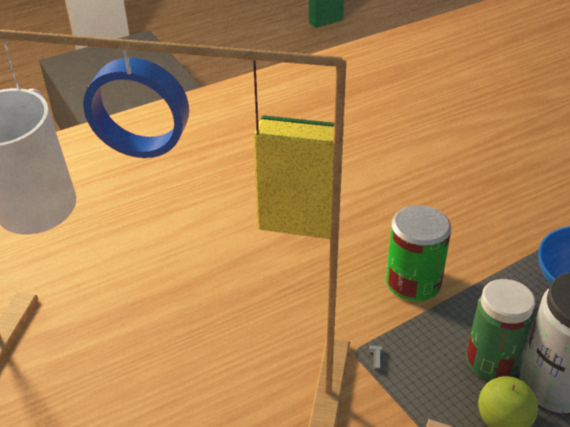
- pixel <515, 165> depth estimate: 120.8 cm.
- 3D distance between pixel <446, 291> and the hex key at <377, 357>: 15.6 cm.
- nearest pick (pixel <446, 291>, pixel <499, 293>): Pixel <499, 293>.
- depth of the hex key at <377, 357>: 91.2 cm.
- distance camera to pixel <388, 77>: 141.7 cm.
